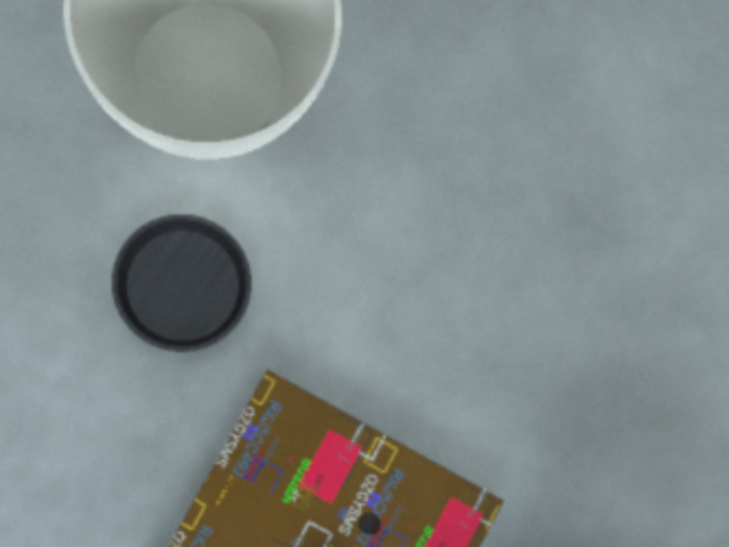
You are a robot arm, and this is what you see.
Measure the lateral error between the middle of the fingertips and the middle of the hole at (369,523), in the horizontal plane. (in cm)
About 4 cm.
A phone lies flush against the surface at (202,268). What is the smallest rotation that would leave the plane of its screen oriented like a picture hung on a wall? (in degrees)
About 90°.
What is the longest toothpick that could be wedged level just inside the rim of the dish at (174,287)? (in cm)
About 5 cm.
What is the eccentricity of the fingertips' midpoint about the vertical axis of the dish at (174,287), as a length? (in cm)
About 11 cm.
